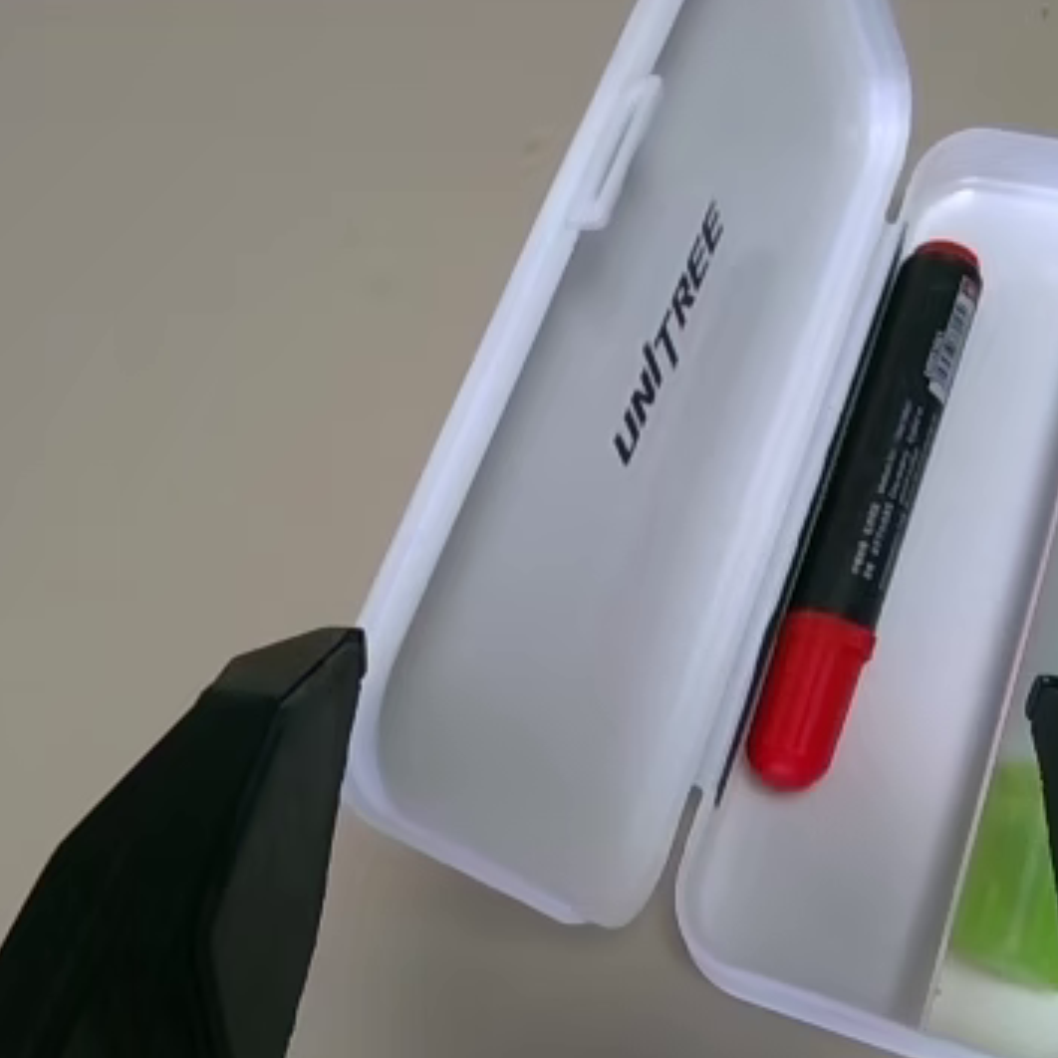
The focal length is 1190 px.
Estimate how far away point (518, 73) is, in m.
0.321
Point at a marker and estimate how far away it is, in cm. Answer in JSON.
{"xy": [829, 632], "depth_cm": 22.8}
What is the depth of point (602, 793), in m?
0.207
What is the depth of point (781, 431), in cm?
24.6
